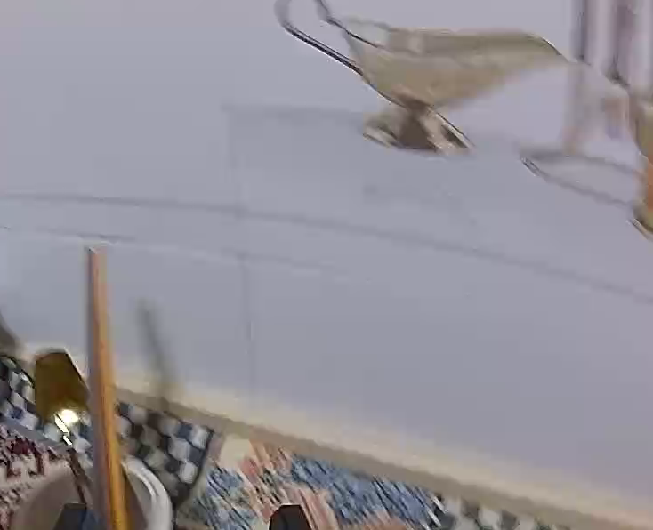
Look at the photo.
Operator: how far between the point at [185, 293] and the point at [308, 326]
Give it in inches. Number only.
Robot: 3.5
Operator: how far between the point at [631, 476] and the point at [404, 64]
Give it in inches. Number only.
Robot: 11.7
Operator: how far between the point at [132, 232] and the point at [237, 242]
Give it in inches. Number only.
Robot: 3.0
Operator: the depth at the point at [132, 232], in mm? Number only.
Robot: 351
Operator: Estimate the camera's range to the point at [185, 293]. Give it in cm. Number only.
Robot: 36.5
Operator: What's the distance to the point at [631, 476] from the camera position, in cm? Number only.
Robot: 32.4
